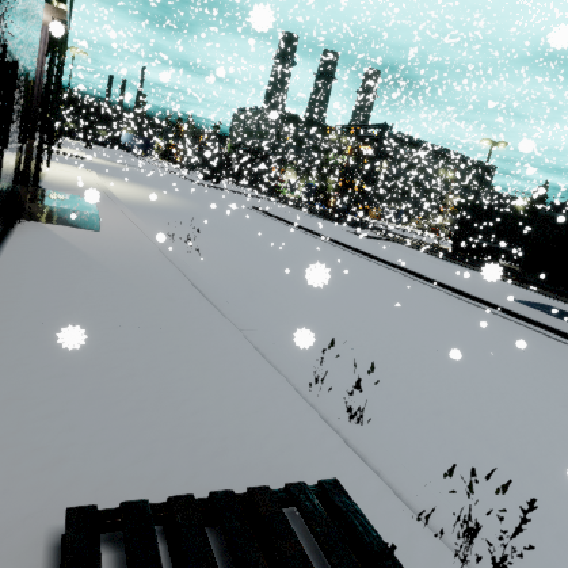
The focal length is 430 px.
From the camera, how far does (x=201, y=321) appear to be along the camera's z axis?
6647 millimetres

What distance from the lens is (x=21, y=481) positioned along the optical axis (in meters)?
2.95

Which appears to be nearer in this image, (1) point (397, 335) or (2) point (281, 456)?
(2) point (281, 456)

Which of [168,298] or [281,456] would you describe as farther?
[168,298]

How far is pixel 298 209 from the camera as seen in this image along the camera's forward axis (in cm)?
4790

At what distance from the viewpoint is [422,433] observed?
563 centimetres

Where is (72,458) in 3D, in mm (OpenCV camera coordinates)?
(-1568, 1286, 3257)

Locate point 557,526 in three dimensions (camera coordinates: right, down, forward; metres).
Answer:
(2.71, 2.39, 4.48)

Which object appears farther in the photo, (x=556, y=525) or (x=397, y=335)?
(x=397, y=335)

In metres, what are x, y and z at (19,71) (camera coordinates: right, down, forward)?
(-4.89, -3.95, 7.74)

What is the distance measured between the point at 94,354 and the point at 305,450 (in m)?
2.54

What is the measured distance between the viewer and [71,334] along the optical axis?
7.13 ft

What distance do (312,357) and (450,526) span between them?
12.3 feet

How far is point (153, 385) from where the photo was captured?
452cm

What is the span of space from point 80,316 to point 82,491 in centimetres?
316

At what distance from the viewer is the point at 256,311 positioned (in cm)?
877

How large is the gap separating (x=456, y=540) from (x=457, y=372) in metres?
5.20

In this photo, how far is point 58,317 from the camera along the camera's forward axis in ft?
18.1

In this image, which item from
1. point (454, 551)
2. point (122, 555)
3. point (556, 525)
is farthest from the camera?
point (556, 525)

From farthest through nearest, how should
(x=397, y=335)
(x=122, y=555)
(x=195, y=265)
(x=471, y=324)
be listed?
(x=471, y=324) > (x=195, y=265) > (x=397, y=335) > (x=122, y=555)

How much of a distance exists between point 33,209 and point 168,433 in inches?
373

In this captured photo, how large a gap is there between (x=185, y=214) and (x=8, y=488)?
717 inches

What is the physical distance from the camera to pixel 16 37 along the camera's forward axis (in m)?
6.83
